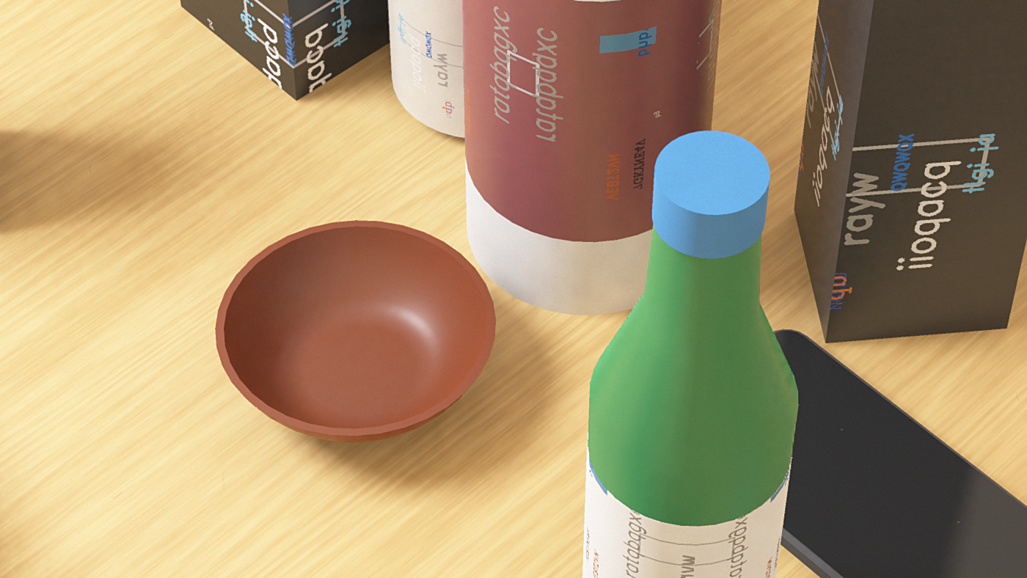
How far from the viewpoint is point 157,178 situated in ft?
3.282

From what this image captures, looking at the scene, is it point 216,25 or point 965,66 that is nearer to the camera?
point 965,66

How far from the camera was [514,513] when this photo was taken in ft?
2.950

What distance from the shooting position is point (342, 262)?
95.1 cm

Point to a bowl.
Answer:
(355, 330)

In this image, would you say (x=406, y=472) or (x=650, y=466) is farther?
(x=406, y=472)

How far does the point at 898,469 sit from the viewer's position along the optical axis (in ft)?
2.956

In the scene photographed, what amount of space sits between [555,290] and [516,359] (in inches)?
1.13

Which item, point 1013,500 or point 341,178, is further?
point 341,178

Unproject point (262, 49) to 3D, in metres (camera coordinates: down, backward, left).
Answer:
(-0.093, -1.024, 0.097)

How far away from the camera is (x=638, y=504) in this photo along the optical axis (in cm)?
75.4

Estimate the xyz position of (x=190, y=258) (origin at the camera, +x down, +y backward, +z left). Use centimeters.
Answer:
(-1.1, -97.4, 11.9)

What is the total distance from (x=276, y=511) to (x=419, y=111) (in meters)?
0.185

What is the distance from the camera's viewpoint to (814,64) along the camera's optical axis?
0.925 metres

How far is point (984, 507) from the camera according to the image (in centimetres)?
89.0

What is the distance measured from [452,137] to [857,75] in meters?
0.210

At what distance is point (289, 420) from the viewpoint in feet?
2.916

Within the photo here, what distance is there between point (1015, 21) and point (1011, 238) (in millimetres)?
106
